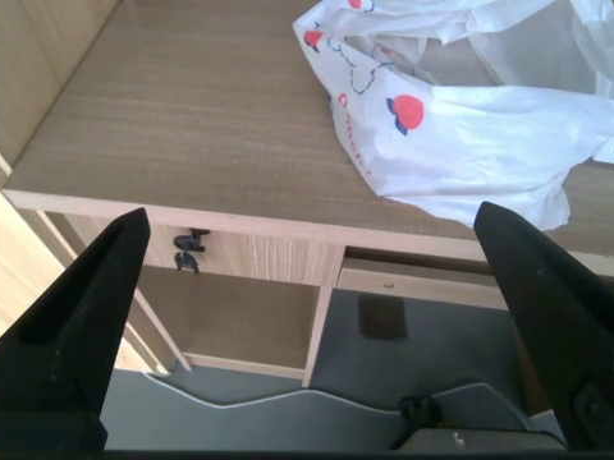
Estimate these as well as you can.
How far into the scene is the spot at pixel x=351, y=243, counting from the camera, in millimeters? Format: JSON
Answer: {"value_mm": 387}
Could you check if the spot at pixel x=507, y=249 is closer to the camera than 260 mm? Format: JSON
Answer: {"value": true}
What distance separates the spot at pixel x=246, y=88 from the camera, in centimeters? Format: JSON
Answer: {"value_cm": 46.7}
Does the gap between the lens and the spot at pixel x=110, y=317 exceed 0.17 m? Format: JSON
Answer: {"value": false}
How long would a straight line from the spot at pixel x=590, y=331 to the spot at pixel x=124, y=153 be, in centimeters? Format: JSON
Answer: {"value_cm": 40.3}
